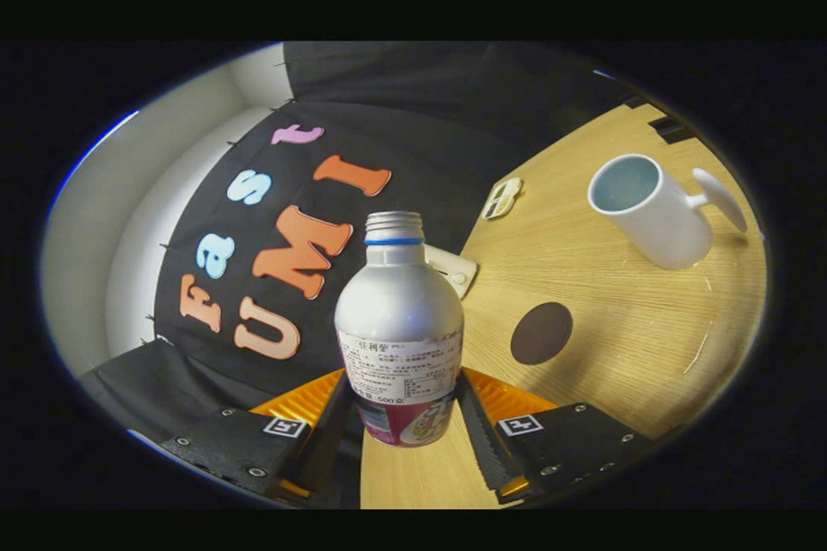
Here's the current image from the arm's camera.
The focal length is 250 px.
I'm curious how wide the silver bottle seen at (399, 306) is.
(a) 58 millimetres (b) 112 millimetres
a
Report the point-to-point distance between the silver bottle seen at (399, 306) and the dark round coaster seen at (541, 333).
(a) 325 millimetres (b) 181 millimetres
b
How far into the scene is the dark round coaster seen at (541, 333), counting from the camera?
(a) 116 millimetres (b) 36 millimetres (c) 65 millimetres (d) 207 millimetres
d
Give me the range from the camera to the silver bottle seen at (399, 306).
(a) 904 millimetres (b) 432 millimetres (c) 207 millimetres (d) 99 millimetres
d
